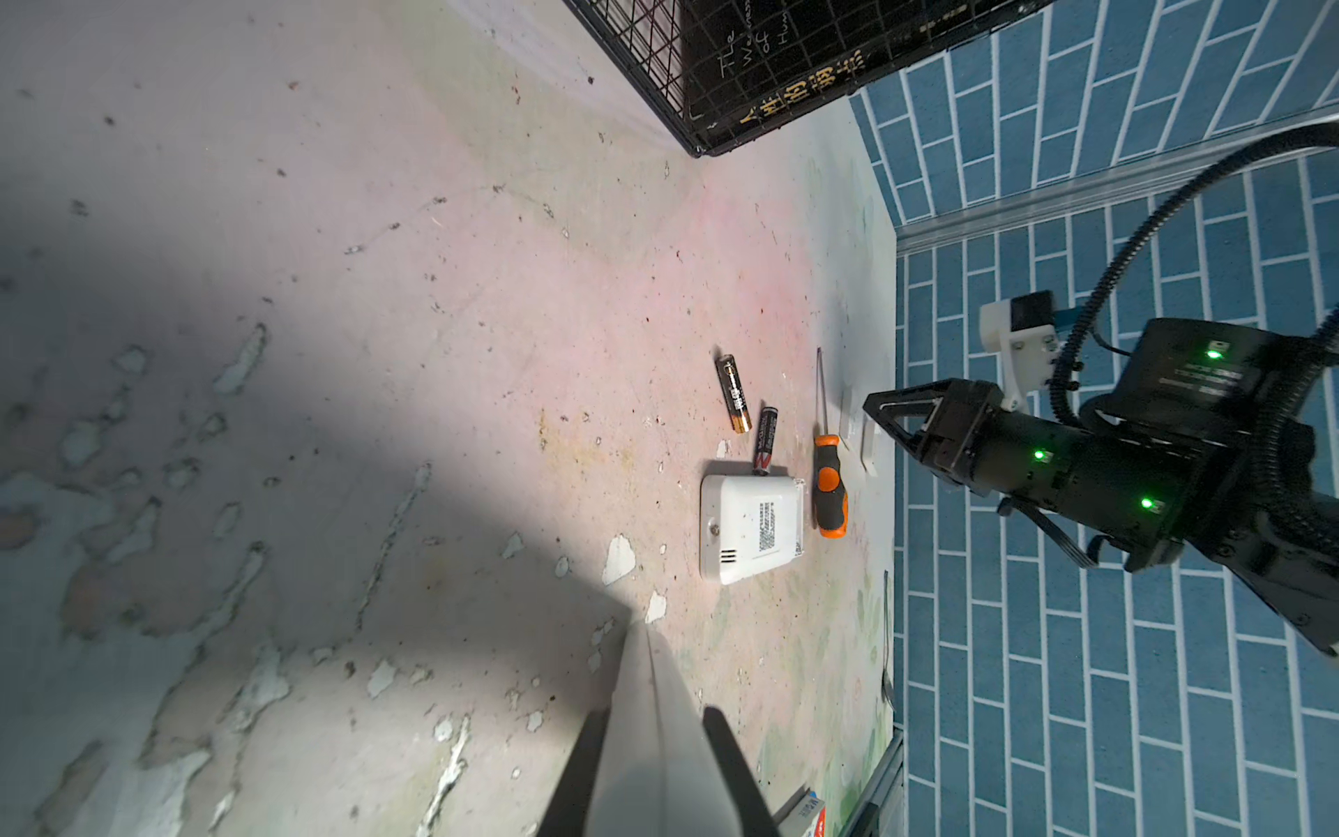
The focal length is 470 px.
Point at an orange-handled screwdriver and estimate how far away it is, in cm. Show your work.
Location: (830, 489)
Edges: (817, 350), (833, 538)
Size in the image = sqrt((833 - 817)^2 + (538 - 350)^2) = 189 px
Real size ≈ 15.2 cm
Distance from the camera = focal length * real size / size in the image = 470 * 15.2 / 189 = 37.8 cm
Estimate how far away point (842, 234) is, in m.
0.485
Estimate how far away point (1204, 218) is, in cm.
58.4
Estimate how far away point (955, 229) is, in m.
0.733
